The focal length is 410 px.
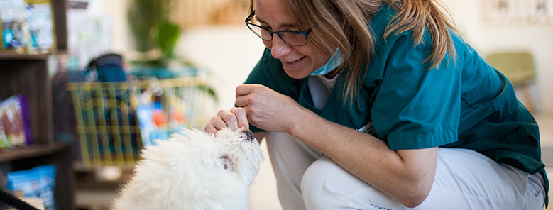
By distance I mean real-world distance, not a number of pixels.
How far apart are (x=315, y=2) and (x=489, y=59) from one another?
15.1 ft

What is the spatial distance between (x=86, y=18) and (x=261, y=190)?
1724 millimetres

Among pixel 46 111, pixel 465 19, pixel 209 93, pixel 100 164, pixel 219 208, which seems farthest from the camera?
pixel 465 19

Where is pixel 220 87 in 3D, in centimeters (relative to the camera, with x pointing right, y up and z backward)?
(-69, 21, -503)

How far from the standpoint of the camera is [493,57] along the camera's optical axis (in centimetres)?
474

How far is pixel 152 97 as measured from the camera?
2039 mm

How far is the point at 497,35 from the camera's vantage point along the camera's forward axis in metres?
4.81

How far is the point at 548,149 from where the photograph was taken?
8.78ft

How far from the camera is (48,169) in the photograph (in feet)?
5.01

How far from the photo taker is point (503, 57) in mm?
4704

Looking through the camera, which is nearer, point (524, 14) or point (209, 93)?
point (209, 93)

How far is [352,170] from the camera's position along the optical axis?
2.86ft

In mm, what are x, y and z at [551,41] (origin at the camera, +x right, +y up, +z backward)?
(3106, 718, -4615)

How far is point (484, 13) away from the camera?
4.77m

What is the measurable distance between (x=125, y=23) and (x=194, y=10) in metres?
0.96

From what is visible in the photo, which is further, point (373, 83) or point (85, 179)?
point (85, 179)

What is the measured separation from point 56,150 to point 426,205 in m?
1.35

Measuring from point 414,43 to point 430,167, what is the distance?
0.25 meters

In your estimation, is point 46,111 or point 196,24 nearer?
point 46,111

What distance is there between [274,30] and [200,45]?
437 cm

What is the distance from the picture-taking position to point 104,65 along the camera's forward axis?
1927 mm

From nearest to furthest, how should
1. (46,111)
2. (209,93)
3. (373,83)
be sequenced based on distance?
(373,83), (46,111), (209,93)

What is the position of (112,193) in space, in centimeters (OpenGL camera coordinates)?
(-83, -45, -209)
